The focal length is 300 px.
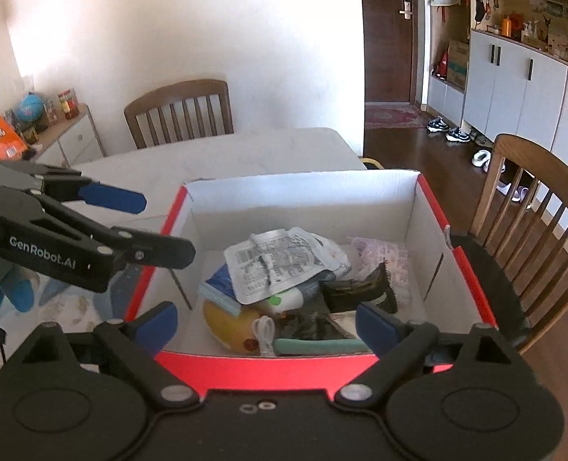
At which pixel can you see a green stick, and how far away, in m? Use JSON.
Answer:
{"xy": [315, 345], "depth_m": 0.237}

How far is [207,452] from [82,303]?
0.410m

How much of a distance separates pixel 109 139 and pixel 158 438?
1.550m

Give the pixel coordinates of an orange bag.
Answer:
[4, 139]

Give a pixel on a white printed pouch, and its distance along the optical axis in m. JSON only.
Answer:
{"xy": [278, 257], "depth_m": 0.293}

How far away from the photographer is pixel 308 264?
0.994ft

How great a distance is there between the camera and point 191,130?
4.122 ft

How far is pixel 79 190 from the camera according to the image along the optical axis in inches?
7.22

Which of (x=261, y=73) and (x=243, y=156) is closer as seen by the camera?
(x=243, y=156)

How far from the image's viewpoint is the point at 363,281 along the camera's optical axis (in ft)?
0.895

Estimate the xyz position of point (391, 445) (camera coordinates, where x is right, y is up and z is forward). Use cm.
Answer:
(1.9, -3.7, 4.1)

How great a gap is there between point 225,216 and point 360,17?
1.163 metres

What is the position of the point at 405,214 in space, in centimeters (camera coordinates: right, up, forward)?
(14.9, 2.0, 35.4)

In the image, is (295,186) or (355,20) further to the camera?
(355,20)

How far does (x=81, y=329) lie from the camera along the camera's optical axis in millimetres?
314

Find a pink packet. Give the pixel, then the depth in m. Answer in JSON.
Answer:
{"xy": [380, 253], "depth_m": 0.312}

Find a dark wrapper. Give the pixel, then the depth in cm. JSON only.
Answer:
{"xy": [360, 289], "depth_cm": 26.9}

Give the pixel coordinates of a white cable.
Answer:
[264, 332]

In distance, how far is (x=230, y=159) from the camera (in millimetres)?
599

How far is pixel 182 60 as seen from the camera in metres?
1.087

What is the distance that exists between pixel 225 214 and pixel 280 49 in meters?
1.047

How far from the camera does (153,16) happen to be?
931 millimetres
